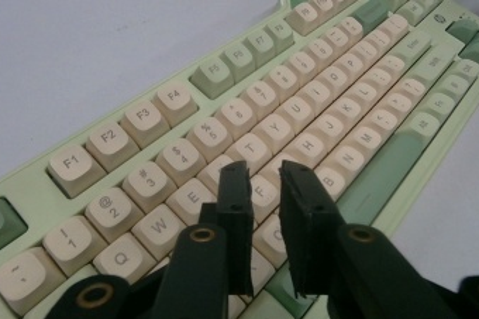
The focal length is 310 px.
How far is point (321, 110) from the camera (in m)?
0.18
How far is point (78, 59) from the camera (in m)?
0.21
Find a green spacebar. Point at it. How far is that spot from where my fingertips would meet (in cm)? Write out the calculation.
Where the fingertips would meet: pixel (258, 190), depth: about 11.4 cm
Green spacebar: pixel (362, 201), depth: about 14.5 cm
Forward = object depth - fingertip depth = 14.5 - 11.4 = 3.1 cm
Right of the fingertips: about 5.2 cm
Down from the fingertips: about 0.7 cm
Distance = sqrt(forward^2 + right^2 + down^2) = sqrt(3.1^2 + 5.2^2 + 0.7^2) = 6.1 cm
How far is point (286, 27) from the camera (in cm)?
19.3
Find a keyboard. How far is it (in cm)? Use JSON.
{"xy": [343, 89], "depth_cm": 18.5}
